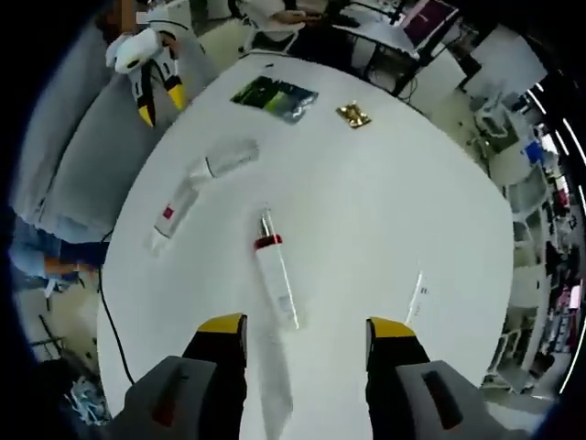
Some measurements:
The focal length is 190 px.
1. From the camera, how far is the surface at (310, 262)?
28.5 cm
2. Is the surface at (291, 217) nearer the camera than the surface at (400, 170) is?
yes
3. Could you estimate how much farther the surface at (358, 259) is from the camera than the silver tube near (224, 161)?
4.0 cm
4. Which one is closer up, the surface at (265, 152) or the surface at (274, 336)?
the surface at (274, 336)
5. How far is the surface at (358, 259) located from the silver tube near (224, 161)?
25.7 cm
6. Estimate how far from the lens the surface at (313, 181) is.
31.1 cm
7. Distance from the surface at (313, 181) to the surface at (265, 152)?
9.6 cm
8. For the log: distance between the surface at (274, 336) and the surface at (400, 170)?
38.5 cm
